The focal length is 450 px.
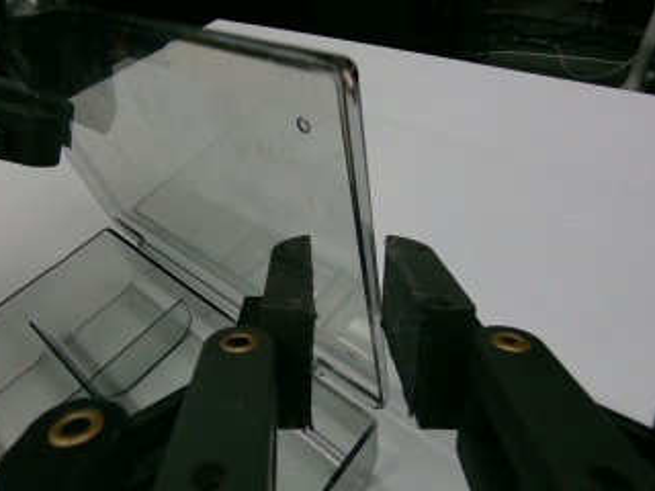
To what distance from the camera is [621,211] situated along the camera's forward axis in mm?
266

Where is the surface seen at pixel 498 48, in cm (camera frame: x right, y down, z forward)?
(69.4, -80.5, 183.3)

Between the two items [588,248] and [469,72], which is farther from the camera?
[469,72]

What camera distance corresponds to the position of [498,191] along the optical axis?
290mm

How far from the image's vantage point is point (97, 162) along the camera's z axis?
0.679 feet

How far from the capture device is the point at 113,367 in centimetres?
20.6

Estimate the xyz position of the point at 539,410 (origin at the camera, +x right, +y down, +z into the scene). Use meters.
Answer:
(0.025, 0.019, 0.053)

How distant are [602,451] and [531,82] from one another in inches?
15.43

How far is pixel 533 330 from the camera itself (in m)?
0.219

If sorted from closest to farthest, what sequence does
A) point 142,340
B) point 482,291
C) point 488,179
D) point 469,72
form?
1. point 142,340
2. point 482,291
3. point 488,179
4. point 469,72

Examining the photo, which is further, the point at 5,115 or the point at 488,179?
the point at 488,179

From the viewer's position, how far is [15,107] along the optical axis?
17.3cm

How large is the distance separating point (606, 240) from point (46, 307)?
12.11 inches

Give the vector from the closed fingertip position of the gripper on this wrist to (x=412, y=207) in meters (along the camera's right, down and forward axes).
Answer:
(0.050, -0.031, 0.177)

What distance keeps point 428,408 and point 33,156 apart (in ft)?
0.607

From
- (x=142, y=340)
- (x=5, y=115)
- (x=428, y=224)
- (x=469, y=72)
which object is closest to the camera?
(x=5, y=115)

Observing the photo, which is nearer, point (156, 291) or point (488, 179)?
point (156, 291)

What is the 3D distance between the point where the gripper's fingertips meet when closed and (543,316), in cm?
15.4

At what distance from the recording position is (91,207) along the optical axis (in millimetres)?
332

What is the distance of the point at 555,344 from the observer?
213 millimetres

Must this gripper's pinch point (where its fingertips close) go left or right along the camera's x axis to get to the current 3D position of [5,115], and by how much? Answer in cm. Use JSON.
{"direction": "left", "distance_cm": 13.2}

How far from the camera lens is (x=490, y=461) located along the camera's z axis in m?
0.064

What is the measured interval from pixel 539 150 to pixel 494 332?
28.5cm

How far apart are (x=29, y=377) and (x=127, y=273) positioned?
0.245 ft

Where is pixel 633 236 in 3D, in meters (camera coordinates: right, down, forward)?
(0.169, -0.005, 0.252)

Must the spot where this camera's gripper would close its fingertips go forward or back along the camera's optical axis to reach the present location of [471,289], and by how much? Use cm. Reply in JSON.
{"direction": "forward", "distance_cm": 12.7}

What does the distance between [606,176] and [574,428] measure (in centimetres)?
28.8
